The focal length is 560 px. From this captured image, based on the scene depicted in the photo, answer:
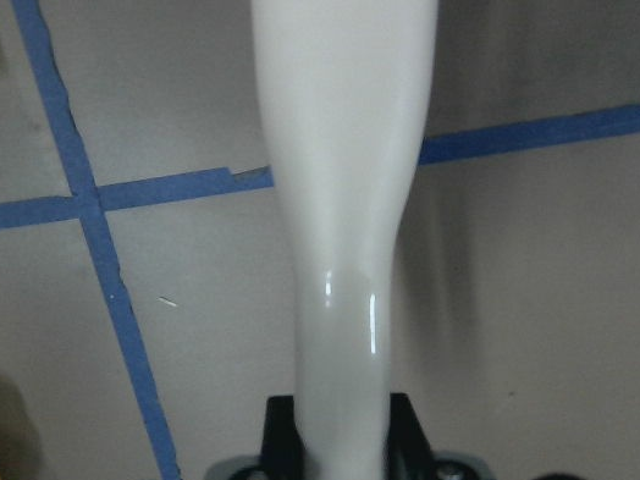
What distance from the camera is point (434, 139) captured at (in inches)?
7.79

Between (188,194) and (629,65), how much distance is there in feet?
0.516

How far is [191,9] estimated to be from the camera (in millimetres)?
180

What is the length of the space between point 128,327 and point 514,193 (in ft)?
0.516

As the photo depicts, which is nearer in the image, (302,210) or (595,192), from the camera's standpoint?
(302,210)

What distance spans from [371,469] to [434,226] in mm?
102

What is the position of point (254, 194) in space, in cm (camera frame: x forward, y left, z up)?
(20.5, 2.4, 1.6)

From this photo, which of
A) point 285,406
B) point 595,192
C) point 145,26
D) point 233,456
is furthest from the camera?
point 233,456

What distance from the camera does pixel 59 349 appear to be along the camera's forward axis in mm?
229

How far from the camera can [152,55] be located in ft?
0.607

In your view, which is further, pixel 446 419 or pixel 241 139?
pixel 446 419

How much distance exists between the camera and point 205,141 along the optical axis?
0.644ft

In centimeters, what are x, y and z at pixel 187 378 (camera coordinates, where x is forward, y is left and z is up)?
(23.5, 5.5, -5.7)

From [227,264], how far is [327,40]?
0.121 metres

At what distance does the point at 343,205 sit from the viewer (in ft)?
0.389

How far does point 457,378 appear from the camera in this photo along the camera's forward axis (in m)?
0.237

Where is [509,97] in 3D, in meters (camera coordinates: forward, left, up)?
(0.193, -0.064, 0.049)

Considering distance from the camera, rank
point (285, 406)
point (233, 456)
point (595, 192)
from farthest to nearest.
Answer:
1. point (233, 456)
2. point (595, 192)
3. point (285, 406)

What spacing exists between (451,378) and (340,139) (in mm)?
153

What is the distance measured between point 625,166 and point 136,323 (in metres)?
0.193

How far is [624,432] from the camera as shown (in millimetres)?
250

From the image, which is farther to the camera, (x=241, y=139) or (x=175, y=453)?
(x=175, y=453)

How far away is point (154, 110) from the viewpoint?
19.2 centimetres
